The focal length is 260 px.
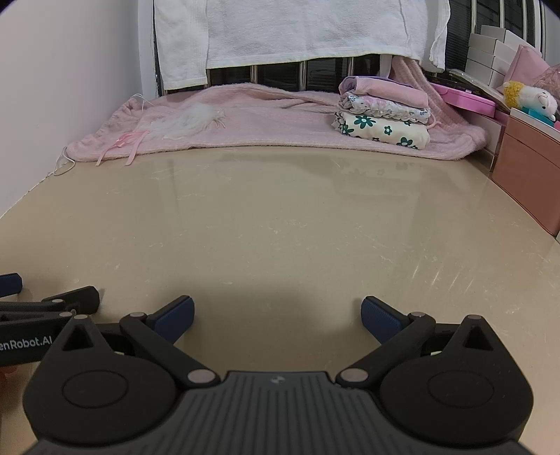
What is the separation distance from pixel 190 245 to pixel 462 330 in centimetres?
19.4

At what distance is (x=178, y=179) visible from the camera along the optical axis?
309mm

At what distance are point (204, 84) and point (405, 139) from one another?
1.601 feet

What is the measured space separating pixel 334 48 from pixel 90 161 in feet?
1.91

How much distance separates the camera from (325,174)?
0.32 meters

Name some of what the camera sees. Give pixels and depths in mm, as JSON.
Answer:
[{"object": "white towel", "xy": [298, 31], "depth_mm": 485}]

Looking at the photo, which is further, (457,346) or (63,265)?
(63,265)

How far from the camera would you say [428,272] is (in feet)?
0.60

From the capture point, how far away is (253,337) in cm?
14.1

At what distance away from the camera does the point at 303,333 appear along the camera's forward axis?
14.4 centimetres

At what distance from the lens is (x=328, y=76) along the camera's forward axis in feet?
2.02

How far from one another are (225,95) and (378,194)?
487 millimetres

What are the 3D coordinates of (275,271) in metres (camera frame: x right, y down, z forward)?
(-0.003, 0.024, 0.184)

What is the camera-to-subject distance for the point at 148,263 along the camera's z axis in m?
0.19

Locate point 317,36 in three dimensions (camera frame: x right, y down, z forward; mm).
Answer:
(89, -475, 480)

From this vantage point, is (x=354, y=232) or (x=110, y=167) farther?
(x=110, y=167)

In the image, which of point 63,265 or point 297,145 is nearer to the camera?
point 63,265

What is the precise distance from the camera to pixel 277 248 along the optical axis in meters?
0.20
